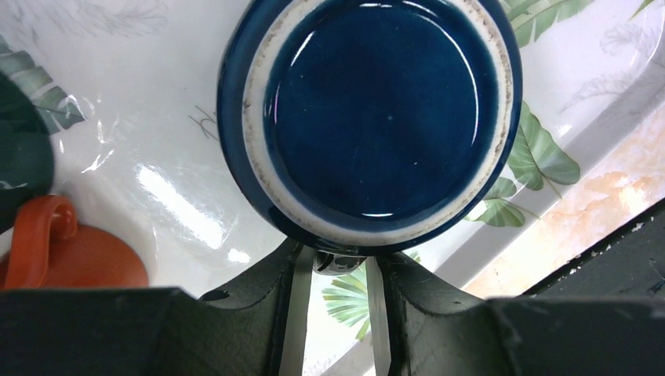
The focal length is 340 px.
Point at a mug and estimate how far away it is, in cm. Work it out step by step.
Position in the image: (370, 89)
Edge pixels: (219, 128), (516, 128)
Span in pixels = 516 - 219 = 297 px
Physical span ≈ 7.6 cm
Depth = focal length · physical span / span in pixels = 340 · 7.6 / 297 = 8.7 cm
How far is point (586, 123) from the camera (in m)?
0.196
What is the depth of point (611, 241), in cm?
24.3
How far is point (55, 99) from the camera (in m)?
0.145
